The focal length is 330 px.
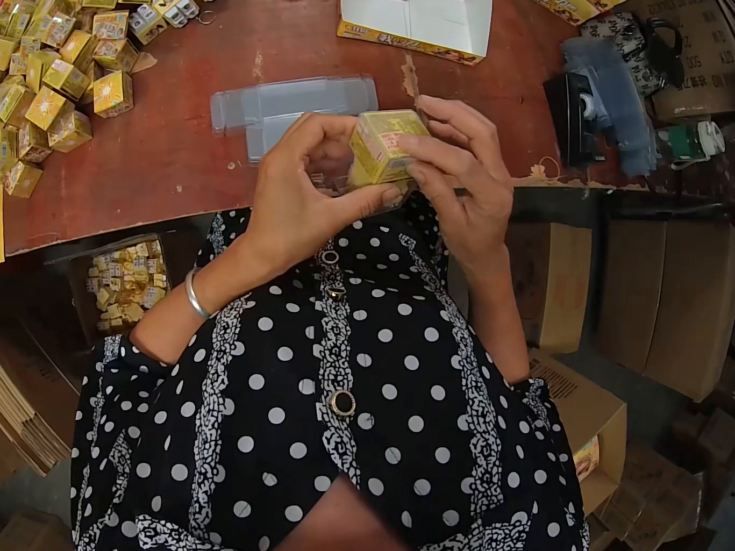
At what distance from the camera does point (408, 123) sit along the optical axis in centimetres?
23.8

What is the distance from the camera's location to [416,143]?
0.716 ft

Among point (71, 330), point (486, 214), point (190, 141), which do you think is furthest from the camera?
point (71, 330)

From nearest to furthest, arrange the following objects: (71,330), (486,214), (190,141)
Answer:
(486,214) → (190,141) → (71,330)

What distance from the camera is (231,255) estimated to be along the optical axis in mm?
260

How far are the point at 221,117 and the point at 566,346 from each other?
1161mm

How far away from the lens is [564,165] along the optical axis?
0.454 metres

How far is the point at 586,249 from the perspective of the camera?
939 mm

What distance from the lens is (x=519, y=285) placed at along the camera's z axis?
3.313 ft

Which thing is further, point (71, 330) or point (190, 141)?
point (71, 330)

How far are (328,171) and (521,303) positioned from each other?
906 mm

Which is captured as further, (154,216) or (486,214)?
(154,216)

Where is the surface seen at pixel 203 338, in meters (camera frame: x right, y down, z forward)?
(-0.122, 0.048, 0.225)

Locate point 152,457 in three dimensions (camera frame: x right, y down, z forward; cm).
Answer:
(-13.3, 12.0, 15.7)

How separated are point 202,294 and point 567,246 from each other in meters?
1.036

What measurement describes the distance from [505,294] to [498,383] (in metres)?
0.102

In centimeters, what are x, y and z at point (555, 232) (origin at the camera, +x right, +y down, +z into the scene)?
(58.8, -12.7, 90.7)

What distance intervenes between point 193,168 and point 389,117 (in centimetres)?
25.1

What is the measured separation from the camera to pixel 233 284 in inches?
10.22

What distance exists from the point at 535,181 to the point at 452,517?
1.512 feet

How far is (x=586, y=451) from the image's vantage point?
27.58 inches

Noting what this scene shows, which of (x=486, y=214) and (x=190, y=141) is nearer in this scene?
(x=486, y=214)

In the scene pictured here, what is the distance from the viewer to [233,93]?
0.333m
